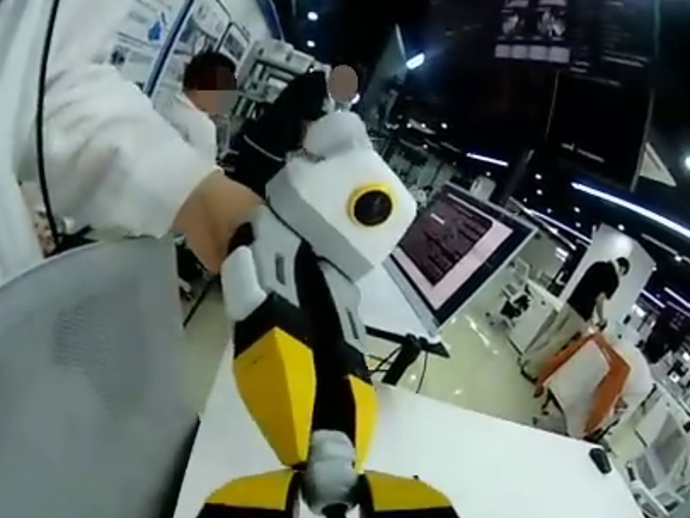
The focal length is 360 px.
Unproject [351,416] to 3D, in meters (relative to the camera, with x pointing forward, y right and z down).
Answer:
(0.136, 0.003, 0.064)

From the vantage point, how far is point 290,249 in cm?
18.8

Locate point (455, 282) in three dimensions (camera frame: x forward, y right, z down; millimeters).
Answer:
(581, 185, 35)

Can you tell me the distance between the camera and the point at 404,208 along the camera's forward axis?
20.4 cm

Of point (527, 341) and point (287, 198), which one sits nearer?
point (287, 198)

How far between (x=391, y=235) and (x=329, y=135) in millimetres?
69

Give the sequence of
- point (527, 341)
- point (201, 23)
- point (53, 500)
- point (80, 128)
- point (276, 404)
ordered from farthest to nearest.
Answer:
point (527, 341)
point (201, 23)
point (80, 128)
point (53, 500)
point (276, 404)

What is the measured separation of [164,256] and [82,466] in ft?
0.68

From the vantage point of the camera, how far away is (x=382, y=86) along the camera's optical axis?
4.179 ft

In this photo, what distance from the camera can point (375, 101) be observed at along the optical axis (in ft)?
4.36

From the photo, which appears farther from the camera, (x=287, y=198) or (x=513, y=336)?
(x=513, y=336)

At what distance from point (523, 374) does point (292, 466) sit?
372.2cm

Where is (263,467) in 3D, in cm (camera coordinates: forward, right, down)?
(36.2, -9.6, 24.3)

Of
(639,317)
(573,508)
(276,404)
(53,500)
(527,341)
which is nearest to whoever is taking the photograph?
(276,404)

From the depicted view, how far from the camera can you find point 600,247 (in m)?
4.98

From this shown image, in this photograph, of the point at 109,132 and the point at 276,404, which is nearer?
the point at 276,404

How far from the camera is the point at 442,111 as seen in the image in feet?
2.31

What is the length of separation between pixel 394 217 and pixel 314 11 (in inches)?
179.52

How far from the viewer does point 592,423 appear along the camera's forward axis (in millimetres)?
1849

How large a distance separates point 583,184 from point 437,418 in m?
5.19

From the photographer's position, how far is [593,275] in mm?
2862

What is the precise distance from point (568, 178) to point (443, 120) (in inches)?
207.02

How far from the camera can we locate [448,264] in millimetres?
619
